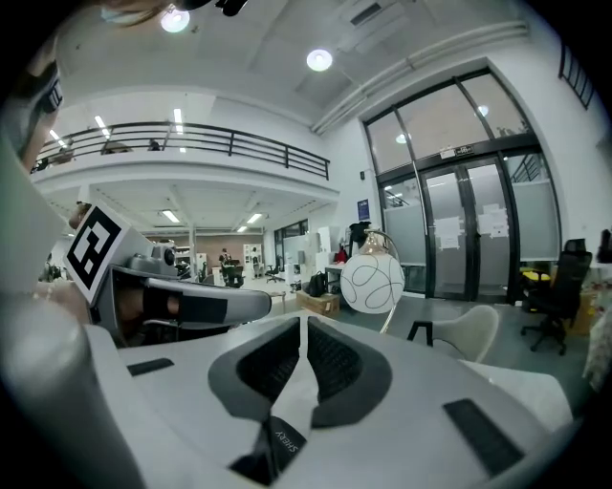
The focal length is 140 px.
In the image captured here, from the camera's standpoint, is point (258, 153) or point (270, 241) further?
point (270, 241)

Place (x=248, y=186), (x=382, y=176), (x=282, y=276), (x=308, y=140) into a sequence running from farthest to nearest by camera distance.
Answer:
(x=282, y=276), (x=308, y=140), (x=382, y=176), (x=248, y=186)

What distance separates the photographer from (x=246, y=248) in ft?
15.524

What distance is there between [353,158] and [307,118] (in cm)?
179.3

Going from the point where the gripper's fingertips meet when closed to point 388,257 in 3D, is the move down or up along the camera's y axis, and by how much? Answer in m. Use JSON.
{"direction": "up", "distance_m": 0.036}

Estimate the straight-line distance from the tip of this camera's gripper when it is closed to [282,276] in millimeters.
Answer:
5098

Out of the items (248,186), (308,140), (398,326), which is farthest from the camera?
(308,140)

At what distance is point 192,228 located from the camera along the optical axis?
1928mm

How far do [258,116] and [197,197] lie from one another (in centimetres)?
235.3

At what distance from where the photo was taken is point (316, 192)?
3.193m

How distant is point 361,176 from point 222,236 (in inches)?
184.74

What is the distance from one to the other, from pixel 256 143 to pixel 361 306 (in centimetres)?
340.1

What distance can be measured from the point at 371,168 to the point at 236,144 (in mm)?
2867

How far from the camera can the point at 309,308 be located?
2.421m

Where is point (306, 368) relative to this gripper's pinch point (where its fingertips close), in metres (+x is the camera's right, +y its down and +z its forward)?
(0.011, 0.318, 0.263)

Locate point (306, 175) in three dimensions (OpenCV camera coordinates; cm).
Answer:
(2.7, -160.9, 297.9)

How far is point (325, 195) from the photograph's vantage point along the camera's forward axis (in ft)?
10.983

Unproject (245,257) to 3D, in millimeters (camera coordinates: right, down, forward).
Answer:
(-2047, 318, 4716)

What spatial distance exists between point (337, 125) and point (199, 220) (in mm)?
5038

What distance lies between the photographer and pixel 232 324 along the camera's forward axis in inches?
3.96

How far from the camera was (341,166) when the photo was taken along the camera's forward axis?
10.906 ft

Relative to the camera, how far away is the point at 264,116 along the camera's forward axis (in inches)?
105.24

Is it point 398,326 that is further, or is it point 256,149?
point 256,149

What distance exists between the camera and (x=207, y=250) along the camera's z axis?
14.249 feet

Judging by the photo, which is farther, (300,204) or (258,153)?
(300,204)

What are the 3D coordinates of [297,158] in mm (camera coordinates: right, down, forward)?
(-176, -2149, 3108)

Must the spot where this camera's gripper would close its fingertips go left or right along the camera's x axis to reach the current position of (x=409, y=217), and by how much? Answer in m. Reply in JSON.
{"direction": "right", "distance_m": 2.059}
